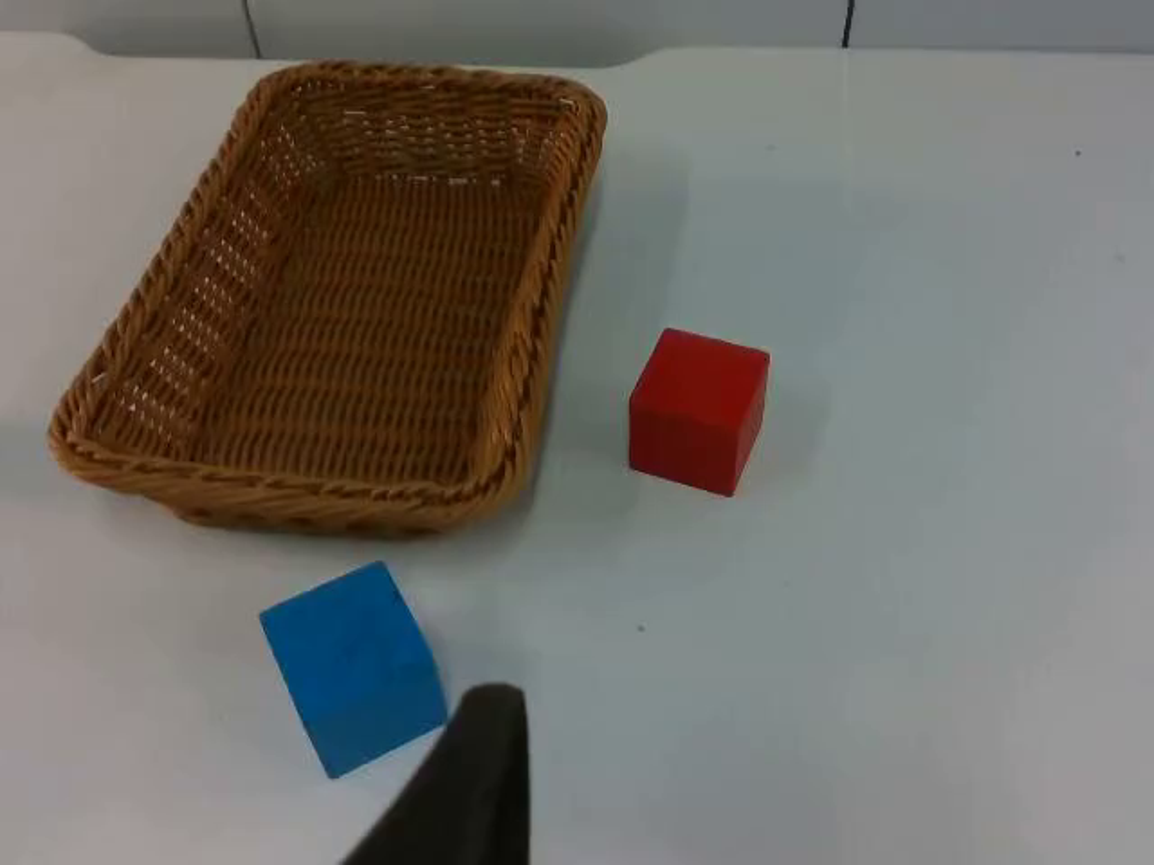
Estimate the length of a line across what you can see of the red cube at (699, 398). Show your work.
Actual span ≈ 6.6 cm
Opposite edges: (675, 482), (717, 339)
Span in pixels = √((717 - 675)² + (482 - 339)²) = 149 px
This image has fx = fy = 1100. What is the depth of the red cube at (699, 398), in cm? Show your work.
Depth = focal length × actual span / span in pixels = 1100 × 6.6 / 149 = 48.7 cm
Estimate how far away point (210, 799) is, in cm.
40.6
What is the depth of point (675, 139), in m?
0.660
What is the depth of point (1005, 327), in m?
0.548
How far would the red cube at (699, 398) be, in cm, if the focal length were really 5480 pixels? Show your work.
Depth = focal length × actual span / span in pixels = 5480 × 6.6 / 149 = 242.7 cm
